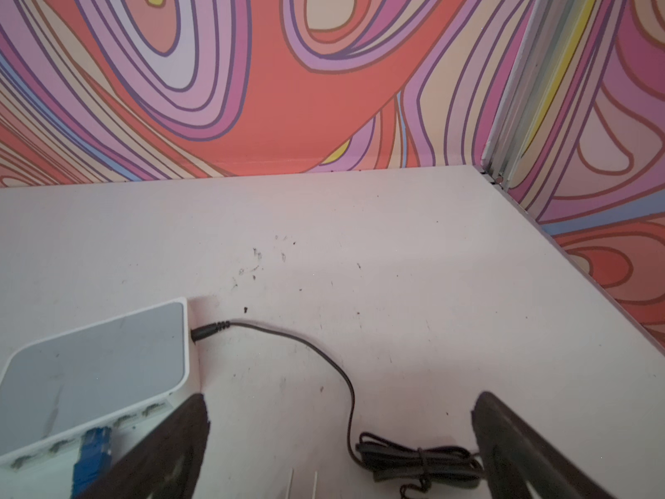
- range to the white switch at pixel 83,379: 0.17 metres.
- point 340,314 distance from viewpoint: 0.23 metres.
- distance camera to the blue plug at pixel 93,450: 0.15 metres.
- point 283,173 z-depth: 0.44 metres.
